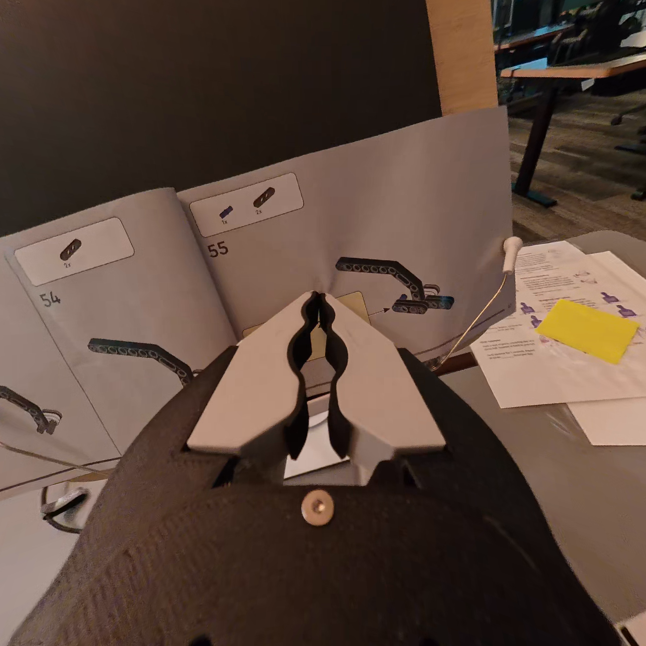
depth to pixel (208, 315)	14 cm.
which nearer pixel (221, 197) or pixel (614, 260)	Pixel (221, 197).
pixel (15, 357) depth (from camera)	14 cm.
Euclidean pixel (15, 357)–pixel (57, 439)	5 cm.
